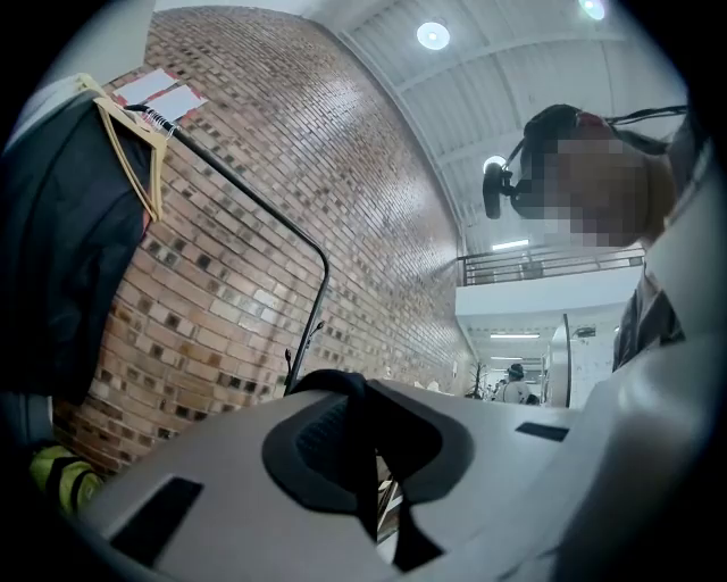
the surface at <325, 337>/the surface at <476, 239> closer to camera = surface at <325, 337>
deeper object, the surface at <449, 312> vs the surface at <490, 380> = surface at <490, 380>
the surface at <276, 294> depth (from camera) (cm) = 73
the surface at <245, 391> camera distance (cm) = 57
